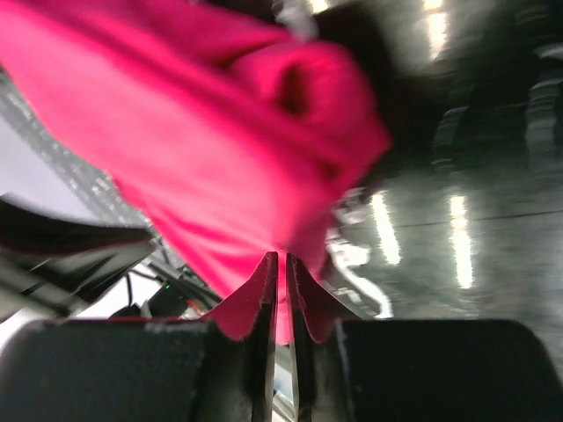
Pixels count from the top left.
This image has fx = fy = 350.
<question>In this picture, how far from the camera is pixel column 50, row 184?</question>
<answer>70.5 cm.</answer>
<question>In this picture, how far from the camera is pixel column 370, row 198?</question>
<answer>13.0 cm.</answer>
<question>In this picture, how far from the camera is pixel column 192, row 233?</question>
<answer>19.6 cm.</answer>
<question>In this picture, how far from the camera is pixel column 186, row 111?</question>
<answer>10.4 cm.</answer>
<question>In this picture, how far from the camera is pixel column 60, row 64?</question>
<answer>13.6 cm.</answer>
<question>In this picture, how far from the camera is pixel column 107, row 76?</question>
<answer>11.9 cm.</answer>
